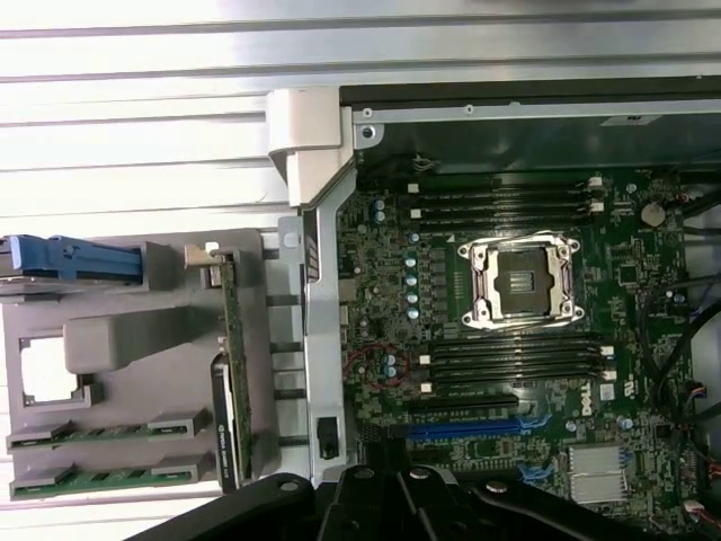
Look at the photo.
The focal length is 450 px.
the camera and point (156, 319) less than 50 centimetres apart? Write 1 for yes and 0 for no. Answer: 1
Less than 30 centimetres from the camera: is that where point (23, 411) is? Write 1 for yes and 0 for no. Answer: 0
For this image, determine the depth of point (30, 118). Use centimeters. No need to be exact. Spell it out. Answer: thirty-eight centimetres
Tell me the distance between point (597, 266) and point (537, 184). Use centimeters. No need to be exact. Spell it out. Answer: eight centimetres
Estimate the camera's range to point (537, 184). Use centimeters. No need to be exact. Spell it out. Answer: thirty-six centimetres
